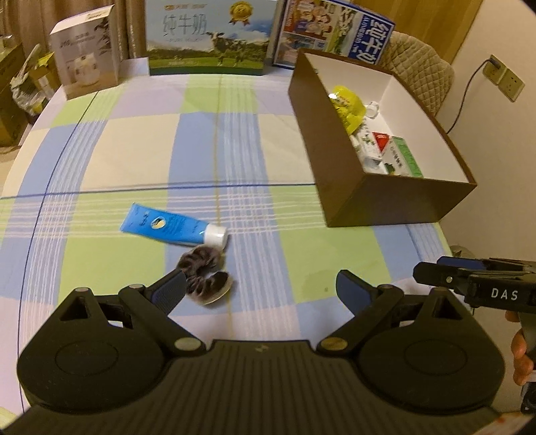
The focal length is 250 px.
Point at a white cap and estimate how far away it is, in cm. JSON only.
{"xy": [216, 236], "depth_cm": 27.9}
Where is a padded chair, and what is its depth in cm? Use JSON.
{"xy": [419, 70], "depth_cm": 61.3}
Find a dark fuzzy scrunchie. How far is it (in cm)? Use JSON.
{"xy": [206, 274], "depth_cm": 25.5}
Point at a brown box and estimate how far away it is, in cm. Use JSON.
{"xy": [338, 167], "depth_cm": 30.4}
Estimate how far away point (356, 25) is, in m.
0.45
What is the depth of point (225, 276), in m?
0.25
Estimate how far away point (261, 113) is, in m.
0.46
